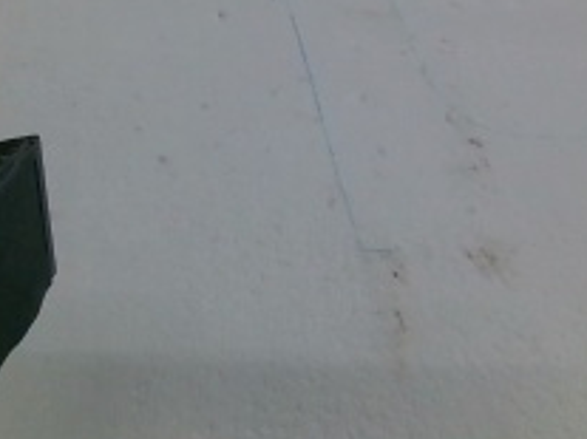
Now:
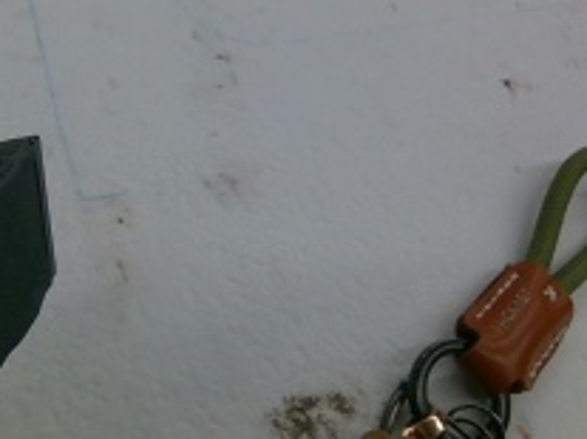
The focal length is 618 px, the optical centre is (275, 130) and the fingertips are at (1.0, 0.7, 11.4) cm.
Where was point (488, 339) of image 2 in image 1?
out of view
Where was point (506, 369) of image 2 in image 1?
out of view
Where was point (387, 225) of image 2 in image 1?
out of view
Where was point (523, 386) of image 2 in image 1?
out of view
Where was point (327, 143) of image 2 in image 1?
[576, 237]
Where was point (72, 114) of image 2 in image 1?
[348, 172]
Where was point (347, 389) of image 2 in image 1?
out of view
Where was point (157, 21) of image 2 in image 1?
[415, 100]
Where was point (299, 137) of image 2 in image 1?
[549, 227]
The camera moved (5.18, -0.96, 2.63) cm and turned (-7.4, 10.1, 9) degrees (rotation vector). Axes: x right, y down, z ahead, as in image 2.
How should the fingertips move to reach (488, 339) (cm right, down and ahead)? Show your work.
In image 1: out of view, so can't triangulate
Depth ≈ 15.9 cm
Right of the camera = (x - centre x) × depth / focal length = (488 - 275) × 15.9 / 618 = 5.5 cm
Down from the camera = (y - centre y) × depth / focal length = (339 - 130) × 15.9 / 618 = 5.4 cm
From the fingertips = (right, down, depth) - fingertips = (5.5, 5.4, 15.9) - (1.0, 0.7, 11.4) = (4.5, 4.7, 4.5) cm
If I closed now, would that point be between the fingertips? no
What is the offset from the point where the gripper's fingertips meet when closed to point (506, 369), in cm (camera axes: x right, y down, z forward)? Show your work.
In image 1: out of view, so can't triangulate
Depth ≈ 15.5 cm
Right of the camera = (x - centre x) × depth / focal length = (506 - 275) × 15.5 / 618 = 5.8 cm
Down from the camera = (y - centre y) × depth / focal length = (369 - 130) × 15.5 / 618 = 6.0 cm
From the fingertips = (right, down, depth) - fingertips = (5.8, 6.0, 15.5) - (1.0, 0.7, 11.4) = (4.8, 5.3, 4.1) cm
If I closed now, would that point be between the fingertips? no
